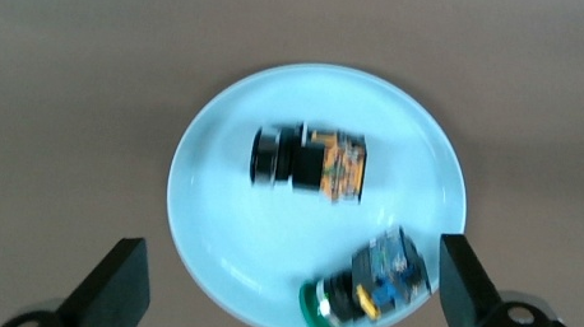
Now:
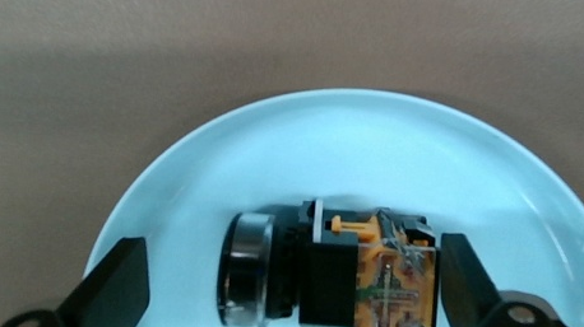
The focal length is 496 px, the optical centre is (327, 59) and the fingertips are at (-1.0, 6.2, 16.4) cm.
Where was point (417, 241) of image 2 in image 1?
[356, 146]
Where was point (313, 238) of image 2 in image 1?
[301, 143]
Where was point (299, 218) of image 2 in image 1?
[294, 132]
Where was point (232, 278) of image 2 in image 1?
[259, 159]
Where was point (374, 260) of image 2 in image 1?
[332, 154]
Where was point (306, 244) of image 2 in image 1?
[298, 147]
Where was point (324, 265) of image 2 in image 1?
[306, 155]
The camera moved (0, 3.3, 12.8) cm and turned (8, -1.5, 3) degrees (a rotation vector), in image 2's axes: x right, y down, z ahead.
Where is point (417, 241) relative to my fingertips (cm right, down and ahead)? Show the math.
Same point in image 1: (356, 146)
Lens distortion: small
Without the rotation = (356, 146) rotated by (-8, 1.5, -3) degrees = (377, 218)
Parallax in x = 377 − 417 = -40 px
Pixels from centre = 377 − 327 = 50 px
Depth = (focal length × move right − pixels from centre × move ahead) / parallax = (496 × 0 − 50 × 12.8) / (-40) = (0 − 640) / (-40) = -640 / (-40) = 16.0 cm
Right of the camera = (x − centre x) × depth / focal length = (417 − 327) × 16.0 / 496 = 2.9 cm
Down from the camera = (y − centre y) × depth / focal length = (241 − 59) × 16.0 / 496 = 5.9 cm
Offset = (right, down, depth) − fingertips = (2.9, 5.9, 16.0) − (-1.0, 6.2, 16.4) = (3.9, -0.3, -0.4) cm
Between the fingers? maybe
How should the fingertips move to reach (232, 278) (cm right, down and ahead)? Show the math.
Same point in image 1: (259, 159)
Lens distortion: small
Without the rotation = (259, 159) rotated by (-8, 1.5, -3) degrees = (277, 236)
Parallax in x = 277 − 232 = 45 px
Pixels from centre = 277 − 327 = -50 px
Depth = (focal length × move right − pixels from centre × move ahead) / parallax = (496 × 0 − (-50) × 12.8) / 45 = (0 − (-640)) / 45 = 640 / 45 = 14.2 cm
Right of the camera = (x − centre x) × depth / focal length = (232 − 327) × 14.2 / 496 = -2.7 cm
Down from the camera = (y − centre y) × depth / focal length = (278 − 59) × 14.2 / 496 = 6.3 cm
Offset = (right, down, depth) − fingertips = (-2.7, 6.3, 14.2) − (-1.0, 6.2, 16.4) = (-1.7, 0.1, -2.2) cm
Between the fingers? yes
